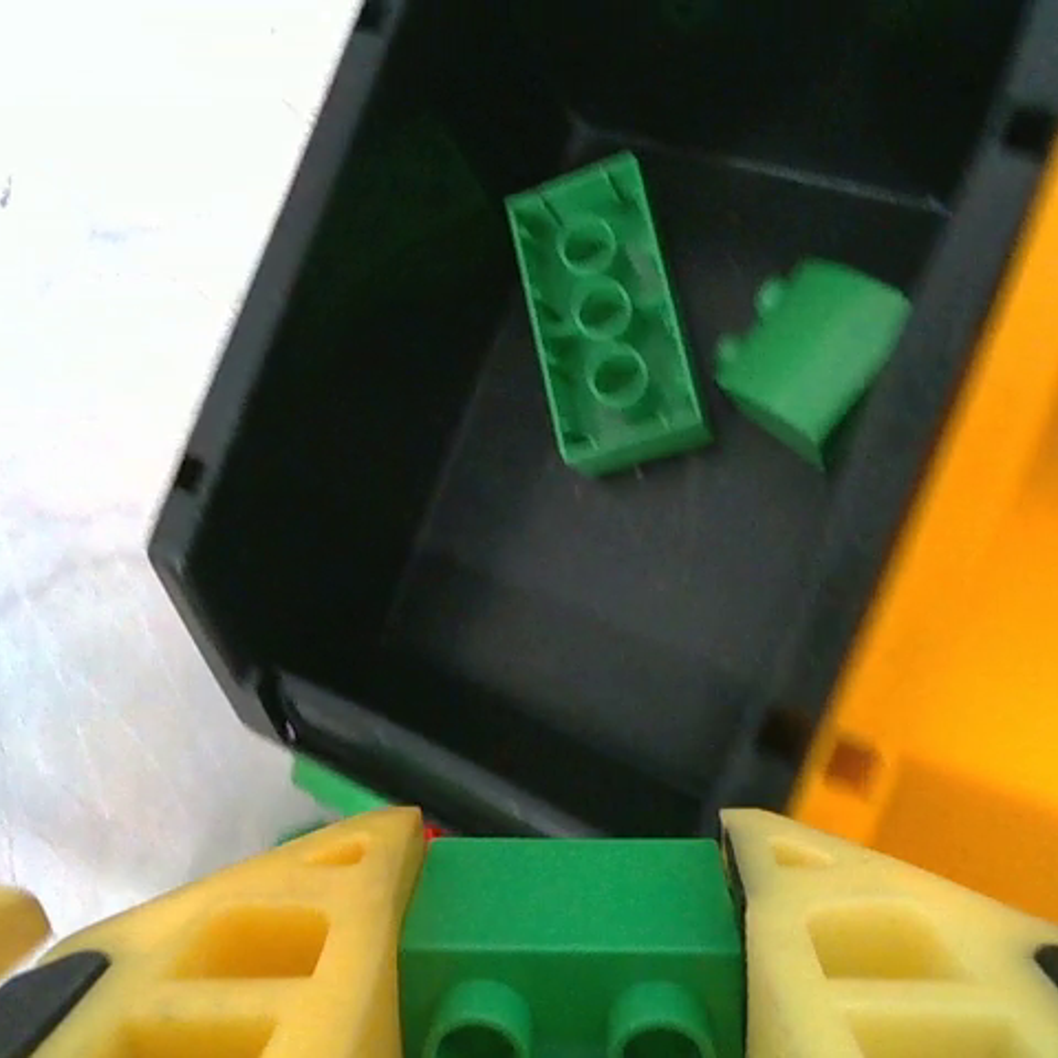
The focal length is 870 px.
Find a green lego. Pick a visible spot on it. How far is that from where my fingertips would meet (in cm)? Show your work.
Where the fingertips would meet: pixel (567, 858), depth ≈ 9.3 cm
Green lego: pixel (565, 900), depth ≈ 7.2 cm
Forward = object depth - fingertip depth = 7.2 - 9.3 = -2.1 cm
Right of the fingertips ≈ -0.1 cm
Down from the fingertips ≈ -0.4 cm
Total distance = √(forward² + right² + down²) = √((-2.1)² + (-0.1)² + (-0.4)²) = 2.1 cm
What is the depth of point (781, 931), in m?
0.067
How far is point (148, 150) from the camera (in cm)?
27.5
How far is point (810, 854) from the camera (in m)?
0.078
